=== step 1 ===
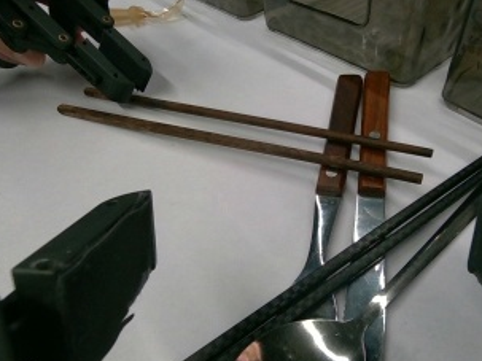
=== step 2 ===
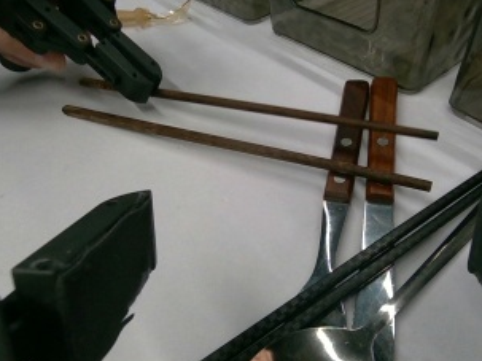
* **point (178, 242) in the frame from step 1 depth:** 6.7 inches
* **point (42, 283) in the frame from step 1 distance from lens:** 2.3 inches
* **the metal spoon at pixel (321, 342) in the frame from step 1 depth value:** 4.4 inches
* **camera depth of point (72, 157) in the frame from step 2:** 9.1 inches
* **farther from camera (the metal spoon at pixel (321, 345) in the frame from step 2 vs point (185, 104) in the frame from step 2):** point (185, 104) in the frame from step 2
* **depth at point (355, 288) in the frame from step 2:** 5.3 inches
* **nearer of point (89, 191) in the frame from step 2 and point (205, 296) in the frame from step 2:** point (205, 296) in the frame from step 2
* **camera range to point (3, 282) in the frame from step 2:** 6.9 inches
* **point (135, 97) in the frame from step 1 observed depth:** 10.0 inches
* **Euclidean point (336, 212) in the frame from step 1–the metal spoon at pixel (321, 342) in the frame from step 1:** 2.5 inches
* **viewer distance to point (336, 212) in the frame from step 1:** 6.3 inches
